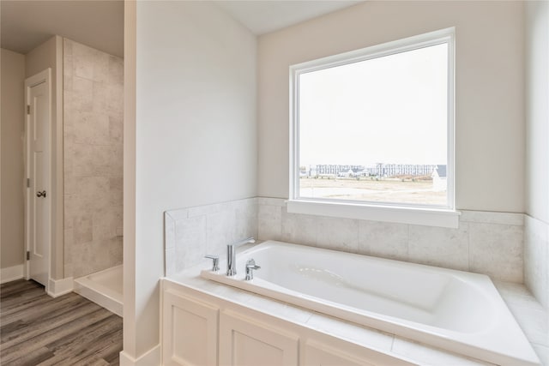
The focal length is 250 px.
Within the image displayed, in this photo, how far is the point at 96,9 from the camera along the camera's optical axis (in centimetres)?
212

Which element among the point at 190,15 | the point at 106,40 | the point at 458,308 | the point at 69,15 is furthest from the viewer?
the point at 106,40

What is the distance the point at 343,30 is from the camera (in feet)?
7.05

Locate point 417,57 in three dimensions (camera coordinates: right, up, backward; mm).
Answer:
(1107, 970, -1966)

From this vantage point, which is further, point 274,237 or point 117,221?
point 117,221

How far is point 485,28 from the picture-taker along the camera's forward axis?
1666 millimetres

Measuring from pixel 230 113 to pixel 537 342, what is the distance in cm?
229

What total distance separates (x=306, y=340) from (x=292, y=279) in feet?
3.38

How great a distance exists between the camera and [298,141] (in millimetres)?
2521

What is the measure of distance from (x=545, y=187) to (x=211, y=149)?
2.06 meters

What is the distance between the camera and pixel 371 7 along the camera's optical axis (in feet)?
6.61

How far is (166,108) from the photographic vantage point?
170 centimetres

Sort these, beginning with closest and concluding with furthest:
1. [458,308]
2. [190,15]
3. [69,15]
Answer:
1. [458,308]
2. [190,15]
3. [69,15]

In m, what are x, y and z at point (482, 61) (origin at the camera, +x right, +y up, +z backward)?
(1.37, 0.80, -1.68)

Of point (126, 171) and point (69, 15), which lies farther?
point (69, 15)

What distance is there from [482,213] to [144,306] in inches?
89.4

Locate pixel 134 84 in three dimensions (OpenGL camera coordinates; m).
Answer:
(-0.84, 0.59, -1.52)

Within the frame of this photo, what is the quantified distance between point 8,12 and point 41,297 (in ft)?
8.49

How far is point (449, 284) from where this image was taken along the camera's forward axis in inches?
64.2

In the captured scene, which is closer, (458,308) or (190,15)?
(458,308)

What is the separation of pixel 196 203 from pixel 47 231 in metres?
1.91

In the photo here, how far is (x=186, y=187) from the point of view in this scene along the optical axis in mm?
1843

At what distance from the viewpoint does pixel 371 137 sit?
2156 mm
